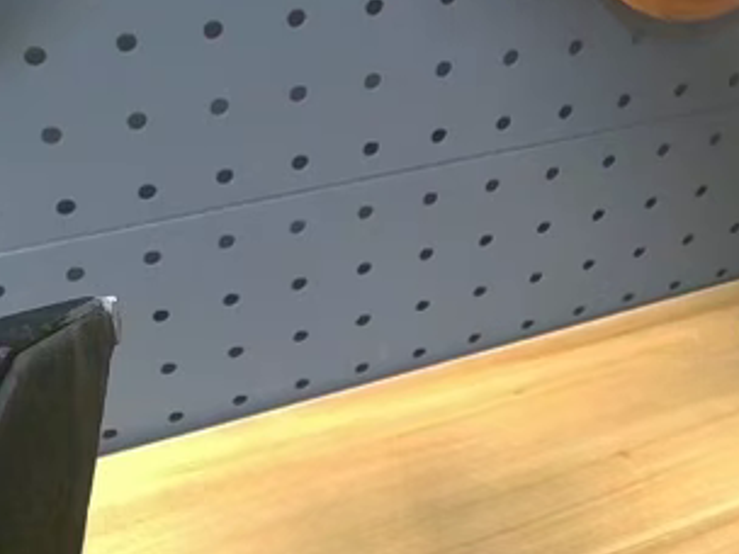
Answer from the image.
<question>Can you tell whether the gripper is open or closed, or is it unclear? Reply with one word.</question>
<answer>Unclear</answer>
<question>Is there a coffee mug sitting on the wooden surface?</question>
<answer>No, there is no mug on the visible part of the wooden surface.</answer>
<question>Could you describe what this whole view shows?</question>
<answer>A grey panel covered in rows of dark round holes rises behind a light wooden surface, with a thin horizontal seam running across it. A dark gripper finger pokes in at the lower left, and part of a rounded orange-brown object shows at the top right corner.</answer>
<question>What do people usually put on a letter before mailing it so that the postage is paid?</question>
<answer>A postage stamp</answer>
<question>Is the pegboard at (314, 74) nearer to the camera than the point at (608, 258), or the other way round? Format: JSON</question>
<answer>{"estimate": "pegboard at (314, 74)"}</answer>
